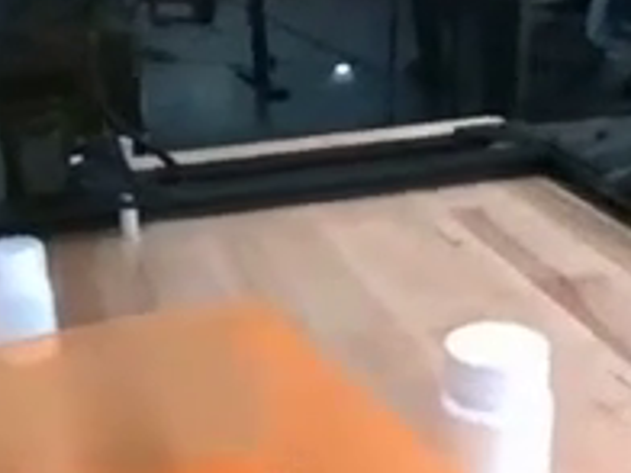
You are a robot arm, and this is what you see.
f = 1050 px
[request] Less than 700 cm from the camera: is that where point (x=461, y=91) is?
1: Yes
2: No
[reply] 1: Yes
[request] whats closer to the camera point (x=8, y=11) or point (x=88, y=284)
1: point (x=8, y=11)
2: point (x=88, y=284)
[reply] 1: point (x=8, y=11)
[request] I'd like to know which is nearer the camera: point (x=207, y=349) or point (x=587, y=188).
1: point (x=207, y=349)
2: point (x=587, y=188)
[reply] 1: point (x=207, y=349)
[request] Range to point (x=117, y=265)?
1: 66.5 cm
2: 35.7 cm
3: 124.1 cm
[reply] 1: 66.5 cm
